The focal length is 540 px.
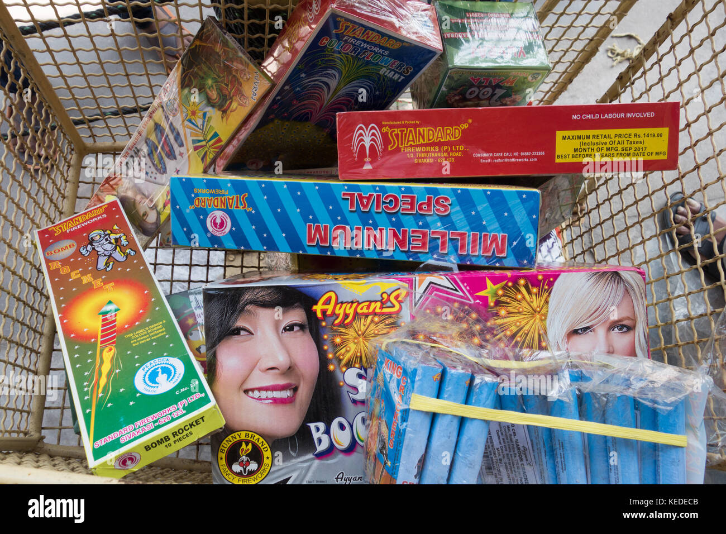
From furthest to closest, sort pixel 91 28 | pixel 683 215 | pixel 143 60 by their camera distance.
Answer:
pixel 91 28 → pixel 683 215 → pixel 143 60

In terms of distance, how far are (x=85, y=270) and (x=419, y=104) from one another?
24.7 inches

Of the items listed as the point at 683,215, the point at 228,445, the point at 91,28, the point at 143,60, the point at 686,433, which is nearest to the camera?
the point at 686,433

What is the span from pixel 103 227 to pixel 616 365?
775 millimetres

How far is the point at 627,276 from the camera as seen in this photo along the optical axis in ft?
2.64

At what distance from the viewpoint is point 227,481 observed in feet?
2.39

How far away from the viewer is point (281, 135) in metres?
0.92

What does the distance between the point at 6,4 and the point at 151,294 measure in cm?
52

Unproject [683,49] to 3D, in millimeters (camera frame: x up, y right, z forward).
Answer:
(670, 991, 1674)

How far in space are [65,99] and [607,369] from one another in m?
1.02

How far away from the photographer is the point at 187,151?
89 cm

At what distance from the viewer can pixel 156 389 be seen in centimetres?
71

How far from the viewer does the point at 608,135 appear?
0.77 m

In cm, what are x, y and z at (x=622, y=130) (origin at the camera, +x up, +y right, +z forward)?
(19, 37, 77)

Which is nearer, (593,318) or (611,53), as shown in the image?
(593,318)

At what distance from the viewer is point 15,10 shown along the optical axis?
1.21m

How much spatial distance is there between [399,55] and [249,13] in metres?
0.29

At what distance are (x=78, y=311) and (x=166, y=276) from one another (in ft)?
1.76

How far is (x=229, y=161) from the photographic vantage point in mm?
902

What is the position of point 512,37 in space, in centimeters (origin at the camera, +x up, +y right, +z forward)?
(36, 23, 85)

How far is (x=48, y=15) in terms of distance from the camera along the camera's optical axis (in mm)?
1339

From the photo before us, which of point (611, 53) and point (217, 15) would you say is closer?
point (217, 15)

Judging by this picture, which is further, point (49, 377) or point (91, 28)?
point (91, 28)
